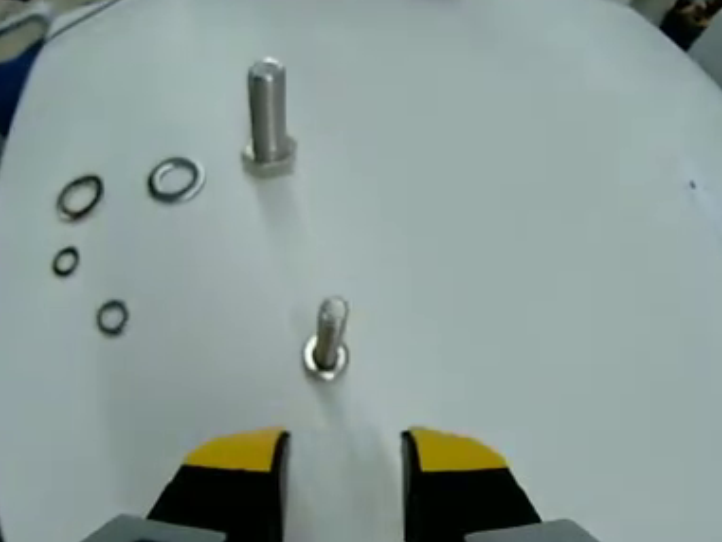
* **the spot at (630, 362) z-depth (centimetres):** 19.6
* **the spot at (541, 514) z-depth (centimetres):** 15.0
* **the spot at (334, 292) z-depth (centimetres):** 19.4
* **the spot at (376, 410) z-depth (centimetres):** 16.8
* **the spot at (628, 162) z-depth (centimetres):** 29.3
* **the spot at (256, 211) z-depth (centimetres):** 21.2
